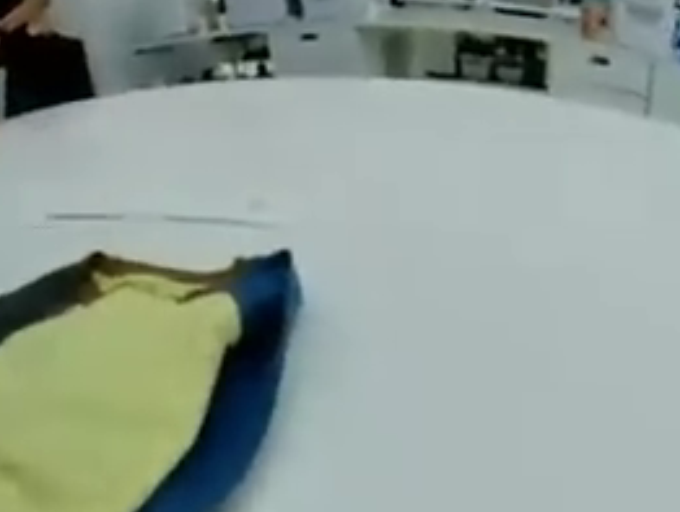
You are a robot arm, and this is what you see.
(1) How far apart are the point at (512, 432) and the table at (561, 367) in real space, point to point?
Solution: 6.1 cm
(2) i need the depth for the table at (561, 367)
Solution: 28.5 cm
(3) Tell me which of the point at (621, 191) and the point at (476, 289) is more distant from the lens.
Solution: the point at (621, 191)
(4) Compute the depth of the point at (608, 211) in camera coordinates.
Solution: 45.6 cm
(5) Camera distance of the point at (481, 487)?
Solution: 22.0 cm
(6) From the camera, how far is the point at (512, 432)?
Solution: 24.6 cm
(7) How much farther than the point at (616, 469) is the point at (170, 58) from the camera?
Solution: 275.2 cm
